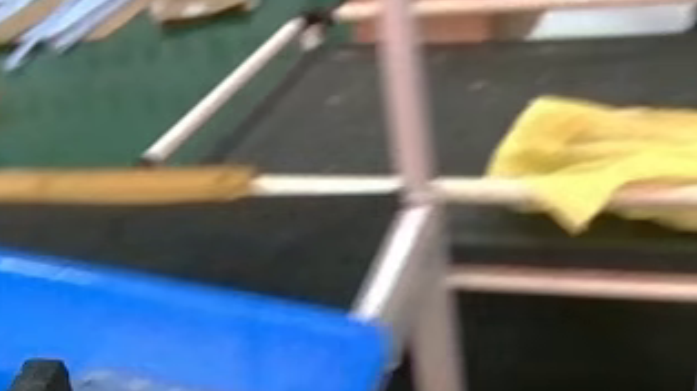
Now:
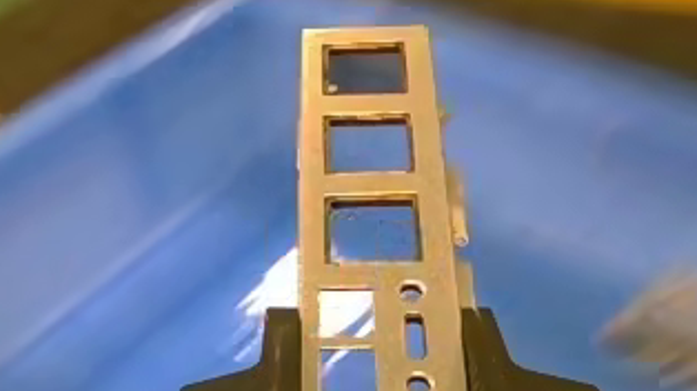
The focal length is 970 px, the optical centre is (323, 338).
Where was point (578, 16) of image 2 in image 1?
[80, 219]
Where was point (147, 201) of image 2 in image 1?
out of view
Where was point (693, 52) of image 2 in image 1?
[152, 233]
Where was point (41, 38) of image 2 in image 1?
out of view
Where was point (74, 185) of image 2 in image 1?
out of view
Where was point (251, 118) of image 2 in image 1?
out of view
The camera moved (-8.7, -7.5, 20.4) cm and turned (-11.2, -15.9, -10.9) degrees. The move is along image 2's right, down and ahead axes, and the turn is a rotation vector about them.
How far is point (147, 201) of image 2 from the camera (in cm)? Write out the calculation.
Match in image 1: out of view, so can't triangulate
Depth by eye ≈ 35.9 cm
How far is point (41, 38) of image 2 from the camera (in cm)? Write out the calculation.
Match in image 1: out of view, so can't triangulate
Depth by eye ≈ 62.6 cm
